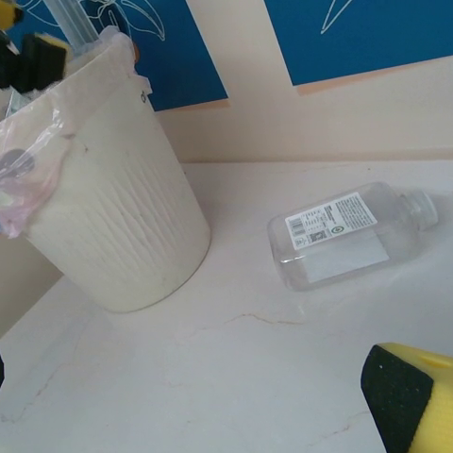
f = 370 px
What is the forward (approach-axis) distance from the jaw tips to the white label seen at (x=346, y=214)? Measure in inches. It's 11 inches.
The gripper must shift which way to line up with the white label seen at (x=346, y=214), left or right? Right!
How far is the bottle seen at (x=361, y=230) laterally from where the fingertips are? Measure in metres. From here, 0.18 metres to the right.
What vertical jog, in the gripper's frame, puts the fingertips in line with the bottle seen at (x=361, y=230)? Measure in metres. Go 0.10 metres down.
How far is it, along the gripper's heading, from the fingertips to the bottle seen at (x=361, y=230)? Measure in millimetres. Around 257 millimetres forward.
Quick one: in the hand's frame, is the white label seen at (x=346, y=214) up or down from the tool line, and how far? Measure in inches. Go 4 inches down.
